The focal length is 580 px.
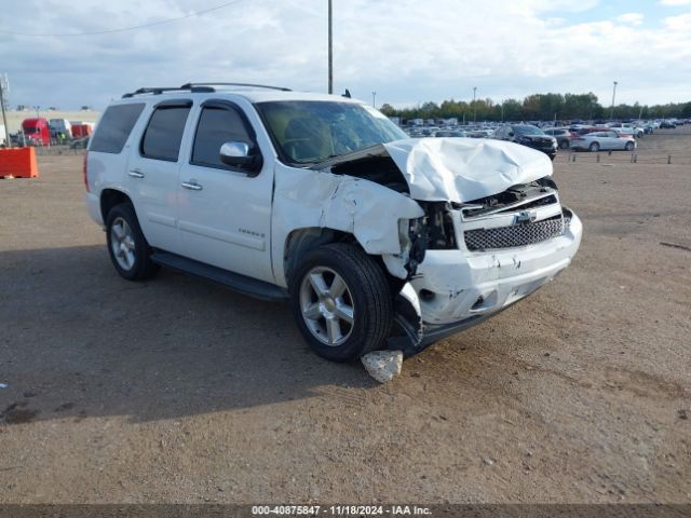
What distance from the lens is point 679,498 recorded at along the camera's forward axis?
109 inches

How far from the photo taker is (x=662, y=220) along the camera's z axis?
377 inches

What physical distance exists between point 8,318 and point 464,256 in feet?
13.6

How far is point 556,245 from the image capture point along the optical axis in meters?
4.28

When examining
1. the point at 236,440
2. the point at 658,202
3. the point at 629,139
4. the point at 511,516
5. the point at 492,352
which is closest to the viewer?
the point at 511,516

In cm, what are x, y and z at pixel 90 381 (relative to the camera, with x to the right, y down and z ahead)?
(-175, 84, 400)

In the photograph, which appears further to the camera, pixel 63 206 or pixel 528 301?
pixel 63 206

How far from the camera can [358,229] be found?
12.4 ft

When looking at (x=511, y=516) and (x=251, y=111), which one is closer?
(x=511, y=516)

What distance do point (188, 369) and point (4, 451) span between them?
125 centimetres

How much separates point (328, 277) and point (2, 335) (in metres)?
2.88

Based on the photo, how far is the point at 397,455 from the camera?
123 inches

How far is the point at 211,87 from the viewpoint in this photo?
18.0 ft

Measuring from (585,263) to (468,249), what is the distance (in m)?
3.77

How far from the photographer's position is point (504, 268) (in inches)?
149

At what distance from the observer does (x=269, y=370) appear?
414cm

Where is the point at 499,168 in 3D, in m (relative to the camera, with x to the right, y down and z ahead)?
(1.06, -0.62, 4.00)

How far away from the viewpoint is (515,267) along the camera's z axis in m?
3.85

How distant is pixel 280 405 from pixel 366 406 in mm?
543

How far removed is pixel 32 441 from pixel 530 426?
284 cm

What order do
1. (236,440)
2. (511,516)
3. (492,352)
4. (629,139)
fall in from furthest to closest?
(629,139), (492,352), (236,440), (511,516)

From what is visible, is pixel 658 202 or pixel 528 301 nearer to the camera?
pixel 528 301

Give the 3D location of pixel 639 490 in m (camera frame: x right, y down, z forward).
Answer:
(1.42, 1.12, 2.82)
